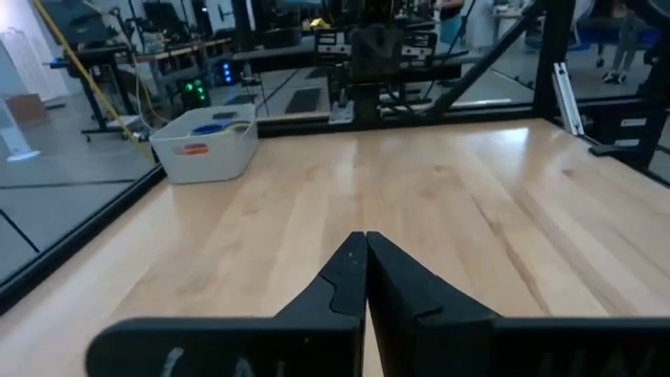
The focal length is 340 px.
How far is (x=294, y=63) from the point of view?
3.538 feet

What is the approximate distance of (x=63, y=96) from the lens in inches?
191.96

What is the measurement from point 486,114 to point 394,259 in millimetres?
696

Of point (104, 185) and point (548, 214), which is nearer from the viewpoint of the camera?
point (548, 214)

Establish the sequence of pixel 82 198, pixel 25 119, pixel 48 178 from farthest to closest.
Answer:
pixel 25 119 > pixel 48 178 > pixel 82 198

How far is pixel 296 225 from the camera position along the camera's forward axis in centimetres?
41.6

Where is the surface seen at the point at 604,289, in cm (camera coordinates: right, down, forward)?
(22.1, 8.1, 27.9)

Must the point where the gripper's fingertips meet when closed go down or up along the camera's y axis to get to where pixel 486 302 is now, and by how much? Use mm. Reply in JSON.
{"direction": "down", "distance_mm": 72}

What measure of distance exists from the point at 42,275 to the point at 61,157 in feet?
13.648

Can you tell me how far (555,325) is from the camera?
35mm

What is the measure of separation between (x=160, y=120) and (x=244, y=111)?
3.996 metres

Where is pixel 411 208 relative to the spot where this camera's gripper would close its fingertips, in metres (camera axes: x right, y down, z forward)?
(0.082, 0.002, 0.315)

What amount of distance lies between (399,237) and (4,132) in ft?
15.877

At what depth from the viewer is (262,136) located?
73.8 centimetres

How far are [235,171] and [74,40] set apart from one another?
426.5cm

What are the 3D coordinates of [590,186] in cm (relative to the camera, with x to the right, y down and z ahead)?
(32.3, -0.6, 42.9)

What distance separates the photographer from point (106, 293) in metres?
0.335

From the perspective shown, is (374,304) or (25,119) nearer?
(374,304)

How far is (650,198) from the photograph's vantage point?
0.392 meters

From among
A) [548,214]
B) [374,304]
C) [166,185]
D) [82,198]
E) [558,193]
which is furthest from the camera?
[82,198]

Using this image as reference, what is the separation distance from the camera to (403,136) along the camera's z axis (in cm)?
66.5

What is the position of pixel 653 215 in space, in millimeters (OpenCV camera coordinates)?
(341, 25, 363)

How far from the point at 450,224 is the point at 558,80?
454 mm

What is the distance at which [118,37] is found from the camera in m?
3.832

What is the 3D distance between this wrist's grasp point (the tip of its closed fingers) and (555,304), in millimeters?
241

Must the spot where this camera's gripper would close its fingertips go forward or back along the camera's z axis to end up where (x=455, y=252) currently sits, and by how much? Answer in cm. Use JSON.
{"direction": "forward", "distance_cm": 23.0}

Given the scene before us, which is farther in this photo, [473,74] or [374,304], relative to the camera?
[473,74]
